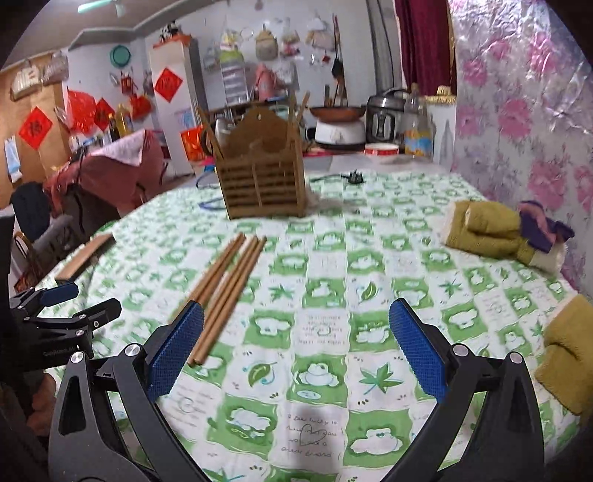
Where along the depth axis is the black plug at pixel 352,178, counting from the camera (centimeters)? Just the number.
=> 51.6
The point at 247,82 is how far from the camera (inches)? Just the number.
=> 75.3
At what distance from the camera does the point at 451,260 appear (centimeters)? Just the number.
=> 23.8
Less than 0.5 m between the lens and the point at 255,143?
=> yes
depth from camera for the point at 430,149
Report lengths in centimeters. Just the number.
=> 66.9
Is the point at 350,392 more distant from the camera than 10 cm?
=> yes
